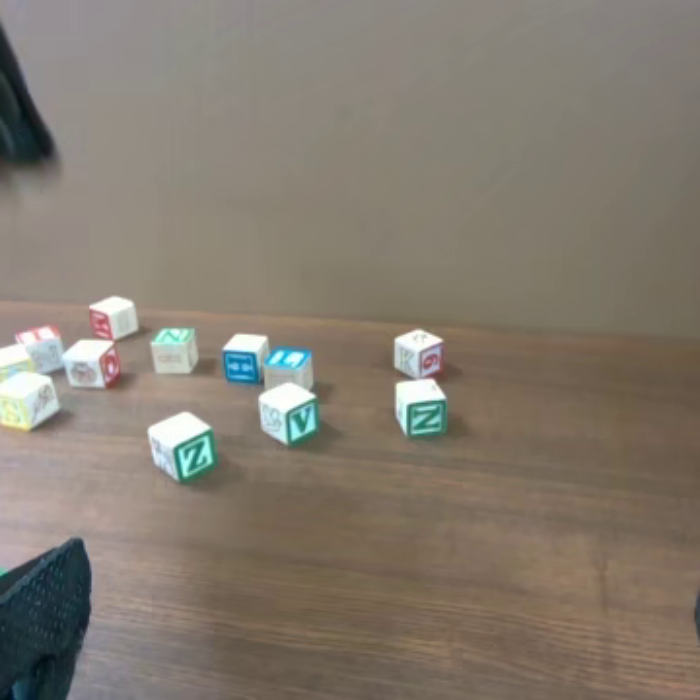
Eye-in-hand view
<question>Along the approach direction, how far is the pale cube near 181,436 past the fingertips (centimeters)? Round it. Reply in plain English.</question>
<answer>The along-axis distance from the fingertips to the pale cube near 181,436 works out to 27 cm.</answer>
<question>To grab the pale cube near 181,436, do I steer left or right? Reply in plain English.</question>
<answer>From the hand's current position, the pale cube near 181,436 is to the left.</answer>
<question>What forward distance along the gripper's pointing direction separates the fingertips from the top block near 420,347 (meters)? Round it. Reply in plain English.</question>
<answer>Projected onto the approach axis, the distance from the fingertips to the top block near 420,347 comes to 0.41 m.</answer>
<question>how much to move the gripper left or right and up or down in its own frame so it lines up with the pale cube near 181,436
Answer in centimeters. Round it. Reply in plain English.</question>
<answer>To center the pale cube near 181,436 on the tool axis, the gripper moves 14 cm to the left and 15 cm down.</answer>
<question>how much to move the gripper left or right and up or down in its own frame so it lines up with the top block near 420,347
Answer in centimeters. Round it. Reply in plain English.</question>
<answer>To line the gripper up with the top block near 420,347 in its own frame, it should move 2 cm to the right and 15 cm down.</answer>
